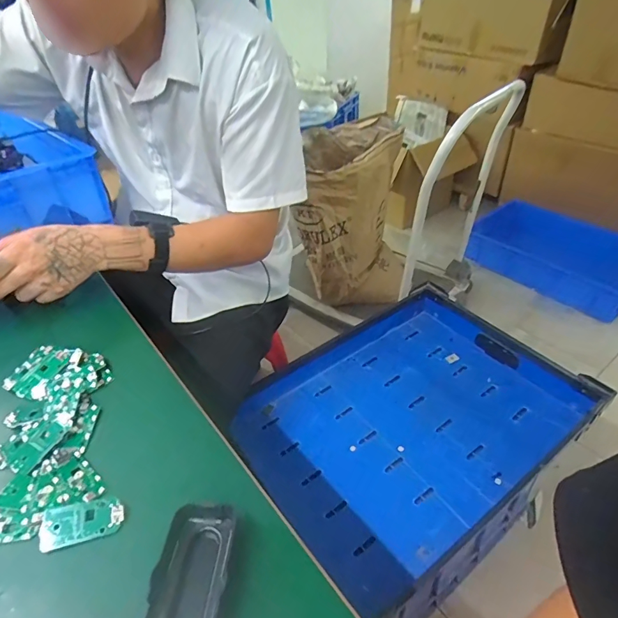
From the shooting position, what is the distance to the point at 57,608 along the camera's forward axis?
30.9 cm

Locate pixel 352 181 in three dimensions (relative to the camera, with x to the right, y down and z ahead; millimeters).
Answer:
(115, -340, 1110)

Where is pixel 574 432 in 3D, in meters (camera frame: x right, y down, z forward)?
(0.466, 0.217, 0.730)

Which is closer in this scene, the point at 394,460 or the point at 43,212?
the point at 43,212

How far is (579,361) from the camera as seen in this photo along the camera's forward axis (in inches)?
54.48

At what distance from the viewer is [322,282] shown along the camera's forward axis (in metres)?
1.294

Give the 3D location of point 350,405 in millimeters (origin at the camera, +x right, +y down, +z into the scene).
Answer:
(87, 203, 875)

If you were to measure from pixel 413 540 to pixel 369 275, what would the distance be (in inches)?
35.13

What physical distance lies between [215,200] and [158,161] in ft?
0.392

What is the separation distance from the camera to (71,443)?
41.5 centimetres

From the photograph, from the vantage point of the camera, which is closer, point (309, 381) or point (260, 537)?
point (260, 537)

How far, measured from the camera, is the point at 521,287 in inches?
66.22

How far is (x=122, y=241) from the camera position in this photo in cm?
58.6

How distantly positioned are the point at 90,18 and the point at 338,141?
0.860m

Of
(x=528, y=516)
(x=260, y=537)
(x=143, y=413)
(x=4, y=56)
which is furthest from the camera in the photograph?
(x=528, y=516)

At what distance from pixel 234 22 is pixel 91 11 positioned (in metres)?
0.176

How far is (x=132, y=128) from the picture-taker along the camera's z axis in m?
0.692

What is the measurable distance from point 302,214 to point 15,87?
0.697 meters

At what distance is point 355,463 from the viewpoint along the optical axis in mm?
782

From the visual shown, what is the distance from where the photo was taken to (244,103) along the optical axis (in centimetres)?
58.7

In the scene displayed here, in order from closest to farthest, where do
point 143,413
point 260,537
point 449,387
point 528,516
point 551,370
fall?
point 260,537 → point 143,413 → point 551,370 → point 449,387 → point 528,516

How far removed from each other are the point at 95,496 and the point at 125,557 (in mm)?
67

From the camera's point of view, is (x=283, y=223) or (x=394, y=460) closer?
(x=394, y=460)
